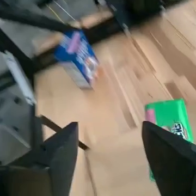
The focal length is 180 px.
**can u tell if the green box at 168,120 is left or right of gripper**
right

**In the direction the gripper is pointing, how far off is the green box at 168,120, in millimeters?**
50

